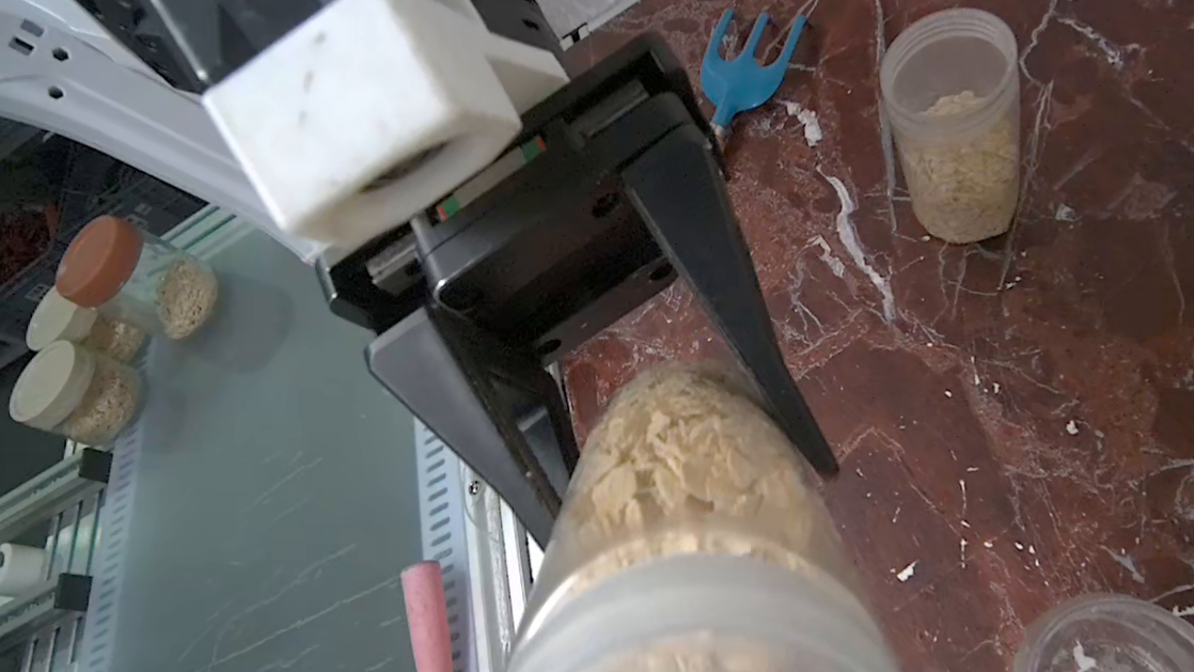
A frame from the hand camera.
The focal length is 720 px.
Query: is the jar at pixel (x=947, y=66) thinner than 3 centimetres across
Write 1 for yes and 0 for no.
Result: 0
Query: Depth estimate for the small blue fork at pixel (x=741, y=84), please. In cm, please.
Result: 54.9 centimetres
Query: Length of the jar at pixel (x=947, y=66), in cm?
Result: 12.4 centimetres
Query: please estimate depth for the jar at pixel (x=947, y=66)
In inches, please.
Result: 14.5 inches
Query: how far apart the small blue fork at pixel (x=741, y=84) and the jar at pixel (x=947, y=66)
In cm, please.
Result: 20.9 centimetres
